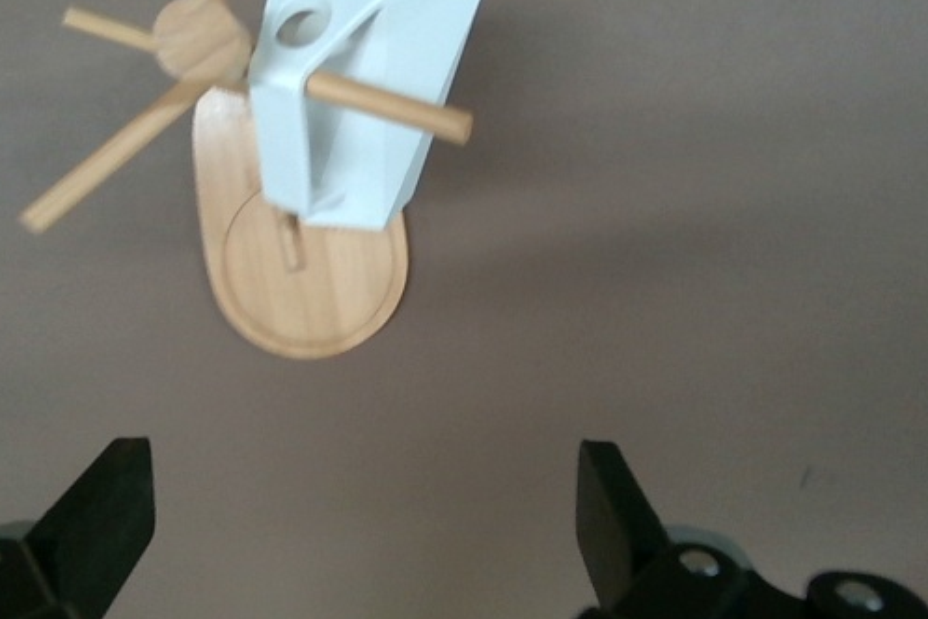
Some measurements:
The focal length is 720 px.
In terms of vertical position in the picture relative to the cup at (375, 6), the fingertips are further down.
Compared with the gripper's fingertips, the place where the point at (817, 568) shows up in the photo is lower.
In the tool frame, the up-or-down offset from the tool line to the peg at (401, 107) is 3.5 in up.
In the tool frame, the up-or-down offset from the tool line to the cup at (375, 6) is 4.9 in up.
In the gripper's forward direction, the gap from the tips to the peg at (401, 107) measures 2.7 in.
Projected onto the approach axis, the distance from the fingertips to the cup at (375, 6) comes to 3.6 in.
